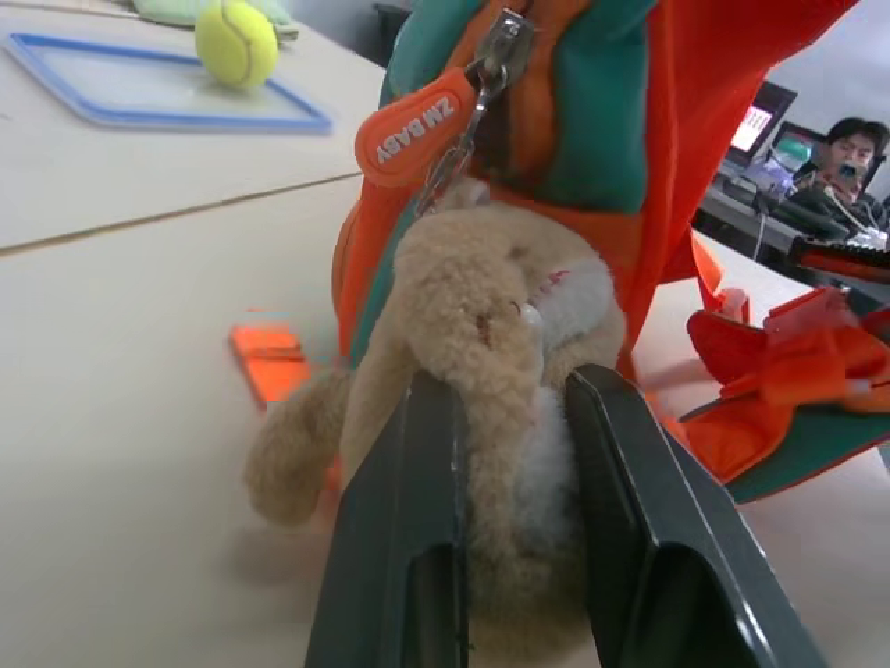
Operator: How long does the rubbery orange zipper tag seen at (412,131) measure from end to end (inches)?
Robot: 1.0 inches
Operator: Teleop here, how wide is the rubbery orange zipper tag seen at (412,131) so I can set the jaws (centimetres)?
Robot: 1.2 centimetres
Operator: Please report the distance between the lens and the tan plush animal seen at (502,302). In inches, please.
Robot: 3.4 inches
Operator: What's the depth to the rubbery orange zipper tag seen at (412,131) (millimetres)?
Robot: 102 millimetres
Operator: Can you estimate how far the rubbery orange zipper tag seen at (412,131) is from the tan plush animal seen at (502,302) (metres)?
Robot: 0.039 metres
